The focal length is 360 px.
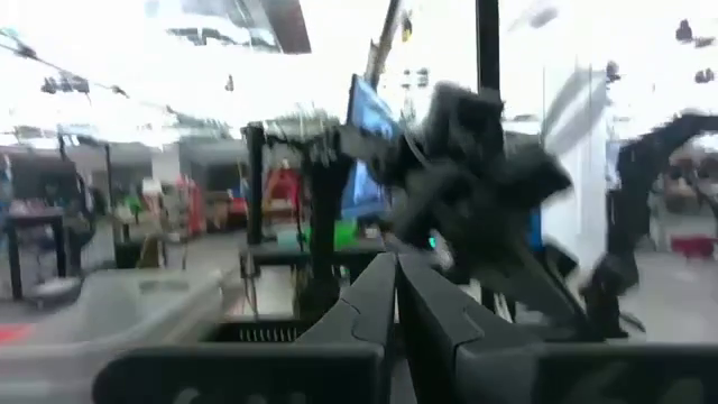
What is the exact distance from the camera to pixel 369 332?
2.39 inches

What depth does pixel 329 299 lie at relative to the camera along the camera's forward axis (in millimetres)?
705

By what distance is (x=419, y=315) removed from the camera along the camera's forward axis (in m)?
0.078

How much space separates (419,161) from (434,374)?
0.293 metres

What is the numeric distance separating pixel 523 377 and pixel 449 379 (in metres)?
0.025

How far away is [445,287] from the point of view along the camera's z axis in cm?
8.0

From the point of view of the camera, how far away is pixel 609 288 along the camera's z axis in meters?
0.743

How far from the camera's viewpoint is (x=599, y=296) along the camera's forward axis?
750mm

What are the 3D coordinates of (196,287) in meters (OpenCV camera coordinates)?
(-0.178, 0.089, 0.390)

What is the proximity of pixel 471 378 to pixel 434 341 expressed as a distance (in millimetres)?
17

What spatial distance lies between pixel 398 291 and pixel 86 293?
0.439 m

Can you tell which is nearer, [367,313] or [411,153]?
[367,313]

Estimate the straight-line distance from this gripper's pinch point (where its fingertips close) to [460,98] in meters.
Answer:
0.249

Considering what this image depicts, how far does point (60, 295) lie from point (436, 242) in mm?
4270

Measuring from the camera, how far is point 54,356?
216 mm

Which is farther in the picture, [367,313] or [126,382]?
[367,313]

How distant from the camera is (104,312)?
39.1cm

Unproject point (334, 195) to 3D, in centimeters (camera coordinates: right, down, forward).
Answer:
(-4.8, -1.6, 64.6)

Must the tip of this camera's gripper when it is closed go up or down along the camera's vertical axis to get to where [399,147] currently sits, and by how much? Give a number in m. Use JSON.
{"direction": "up", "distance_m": 0.077}

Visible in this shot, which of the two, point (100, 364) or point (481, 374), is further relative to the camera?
point (100, 364)

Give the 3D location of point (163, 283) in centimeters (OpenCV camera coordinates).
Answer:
(-21.9, 8.6, 39.7)

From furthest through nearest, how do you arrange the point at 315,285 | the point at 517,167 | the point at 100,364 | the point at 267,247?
the point at 267,247, the point at 315,285, the point at 517,167, the point at 100,364

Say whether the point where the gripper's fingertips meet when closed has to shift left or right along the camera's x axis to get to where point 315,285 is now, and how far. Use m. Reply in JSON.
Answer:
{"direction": "left", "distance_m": 0.099}

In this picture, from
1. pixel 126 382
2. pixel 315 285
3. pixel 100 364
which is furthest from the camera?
pixel 315 285

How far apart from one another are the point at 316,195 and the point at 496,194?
382mm

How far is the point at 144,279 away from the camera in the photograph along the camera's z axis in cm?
40.1

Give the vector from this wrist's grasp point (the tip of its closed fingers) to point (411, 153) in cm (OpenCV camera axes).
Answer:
(3.8, -7.0, 24.5)
